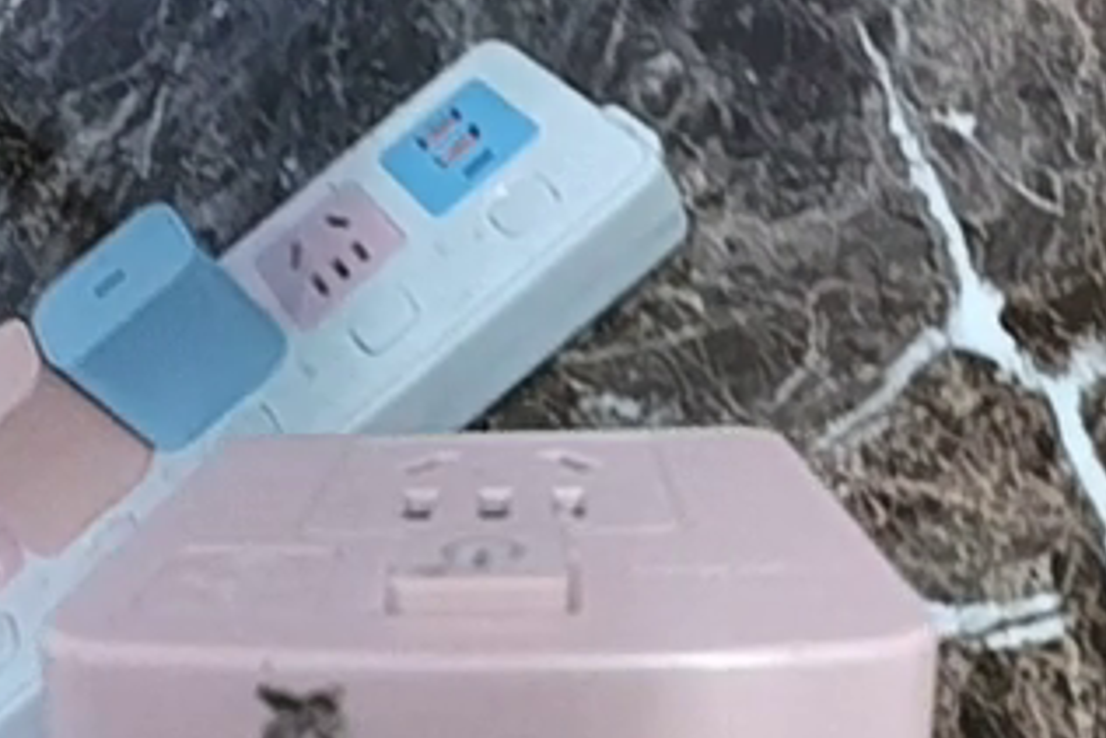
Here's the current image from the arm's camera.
For the blue charger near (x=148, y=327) to get to the white power strip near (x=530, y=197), it must be dragged across the image to the right.
The blue charger is the target; the vertical direction the white power strip needs to travel in the image is down.
